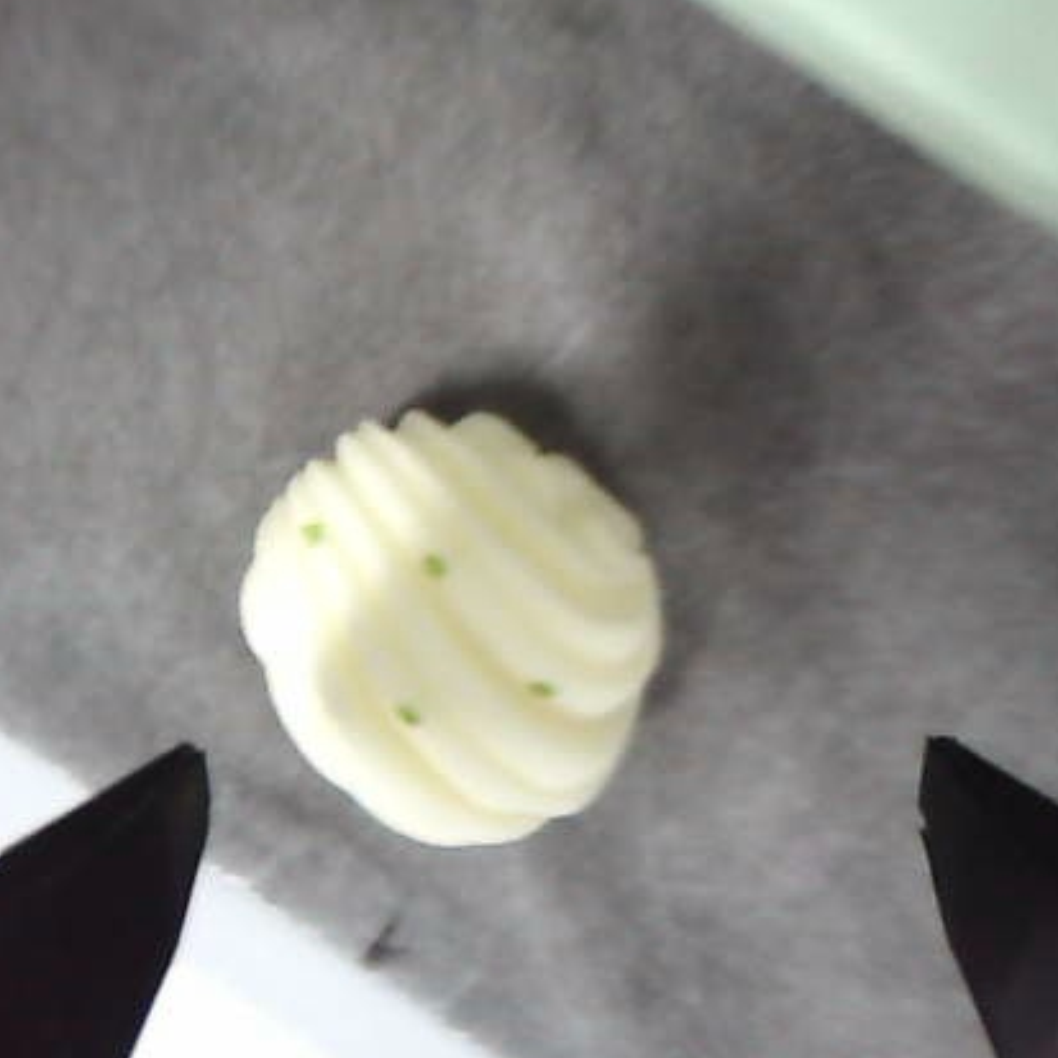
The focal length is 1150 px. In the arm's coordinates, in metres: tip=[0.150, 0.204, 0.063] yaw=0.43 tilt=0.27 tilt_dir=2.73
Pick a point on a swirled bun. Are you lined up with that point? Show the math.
Swirled bun: at (457, 631)
Where the gripper would land: (595, 729)
Gap right in the image ≈ -0.016 m
Gap up in the image ≈ 0.013 m
Image right, in the arm's axes = (cos(yaw), sin(yaw)) = (cos(0.43), sin(0.43)) = (0.909, 0.417)
Image up, in the arm's axes = (-sin(yaw), cos(yaw)) = (-0.417, 0.909)
Move = gap right · image right + gap up · image up = -0.016 · (0.909, 0.417) + 0.013 · (-0.417, 0.909) = (-0.020, 0.005) m
New position = tip + move = (0.150, 0.204) + (-0.020, 0.005) = (0.130, 0.209) m
Distance to move = √((-0.020)² + 0.005²) = 0.021 m
Lined up (within 0.02 m)? 0.021 ≥ 0.02, so no
